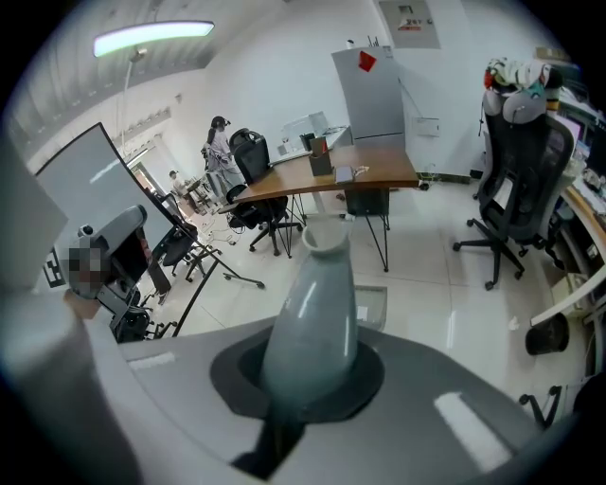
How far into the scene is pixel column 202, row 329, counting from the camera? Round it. From the viewpoint of this photo, pixel column 202, row 329 is 111 centimeters away.
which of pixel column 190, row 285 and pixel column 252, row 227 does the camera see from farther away Of pixel column 190, row 285 and pixel column 252, row 227, the more remote from the camera is pixel column 190, row 285.
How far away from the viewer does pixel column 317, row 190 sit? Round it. The estimated depth of pixel column 317, row 190 from the camera is 59 centimeters.
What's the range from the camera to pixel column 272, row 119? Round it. From the lens, pixel column 272, row 119 is about 172 centimeters away.
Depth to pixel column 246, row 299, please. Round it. From the viewpoint of this photo, pixel column 246, row 299 is 120 centimeters away.
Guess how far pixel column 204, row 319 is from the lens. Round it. From where the picture was taken, pixel column 204, row 319 is about 117 centimeters away.
